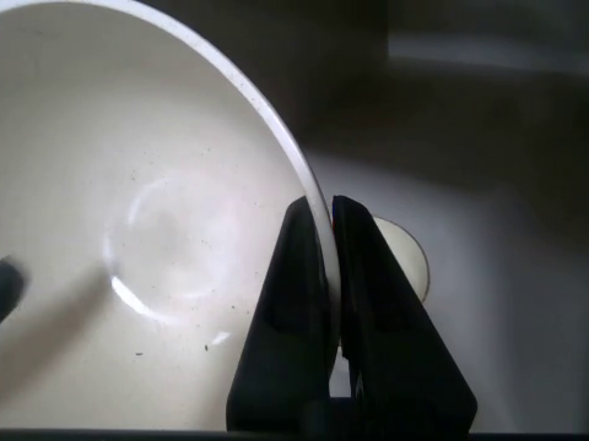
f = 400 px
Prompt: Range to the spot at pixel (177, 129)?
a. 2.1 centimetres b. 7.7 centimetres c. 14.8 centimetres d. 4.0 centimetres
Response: c

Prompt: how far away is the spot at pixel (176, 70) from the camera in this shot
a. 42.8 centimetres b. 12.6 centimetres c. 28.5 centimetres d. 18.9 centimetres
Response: b

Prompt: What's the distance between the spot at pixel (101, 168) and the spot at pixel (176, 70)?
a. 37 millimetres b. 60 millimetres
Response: b

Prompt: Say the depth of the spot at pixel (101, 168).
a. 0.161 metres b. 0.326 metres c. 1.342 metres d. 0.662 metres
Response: a

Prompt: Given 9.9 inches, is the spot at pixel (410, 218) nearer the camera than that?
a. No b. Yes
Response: a

